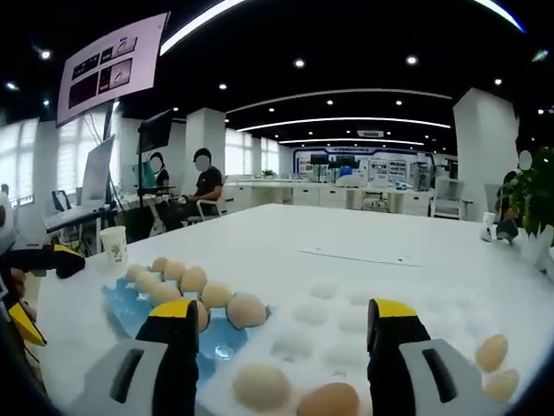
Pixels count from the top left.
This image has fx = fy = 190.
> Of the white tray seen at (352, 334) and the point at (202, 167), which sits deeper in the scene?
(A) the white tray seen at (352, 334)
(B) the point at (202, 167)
B
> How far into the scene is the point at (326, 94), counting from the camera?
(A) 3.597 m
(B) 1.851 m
A
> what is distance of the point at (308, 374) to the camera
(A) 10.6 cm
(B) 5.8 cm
A
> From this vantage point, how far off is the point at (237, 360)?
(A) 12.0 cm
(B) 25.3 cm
A
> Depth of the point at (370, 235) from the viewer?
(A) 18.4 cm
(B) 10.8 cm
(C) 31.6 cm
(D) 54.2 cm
D
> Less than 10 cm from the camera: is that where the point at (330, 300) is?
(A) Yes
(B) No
B
